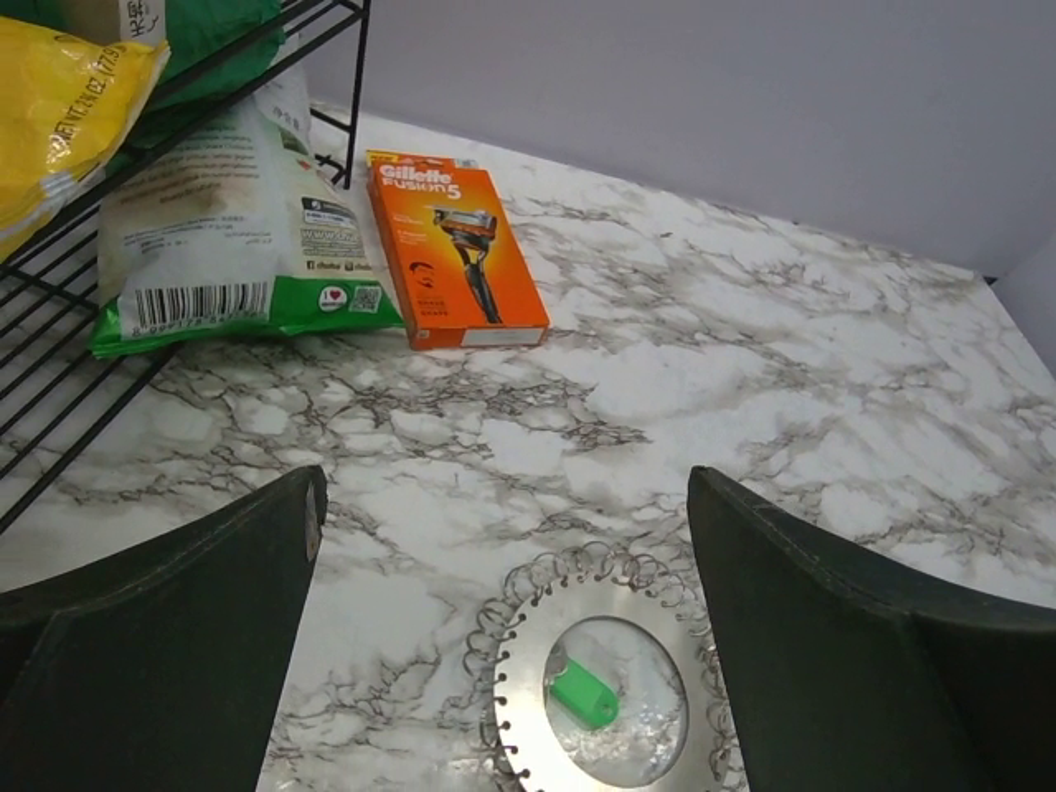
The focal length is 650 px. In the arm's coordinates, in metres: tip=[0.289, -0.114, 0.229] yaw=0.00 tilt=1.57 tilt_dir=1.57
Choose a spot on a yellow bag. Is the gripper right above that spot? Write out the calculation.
Yellow bag: at (75, 94)
Going straight down, the gripper lands at: (368, 715)
Gap right in the picture ≈ -0.152 m
Gap up in the picture ≈ 0.143 m
Picture right, in the arm's axes = (cos(yaw), sin(yaw)) = (cos(0.00), sin(0.00)) = (1.000, 0.000)
Picture up, in the arm's axes = (-sin(yaw), cos(yaw)) = (0.000, 1.000)
Move = gap right × picture right + gap up × picture up = -0.152 × (1.000, 0.000) + 0.143 × (0.000, 1.000) = (-0.152, 0.143) m
New position = tip + move = (0.289, -0.114) + (-0.152, 0.143) = (0.137, 0.029) m
Distance to move = √((-0.152)² + 0.143²) = 0.209 m
Lined up (within 0.02 m)? 0.209 ≥ 0.02, so no
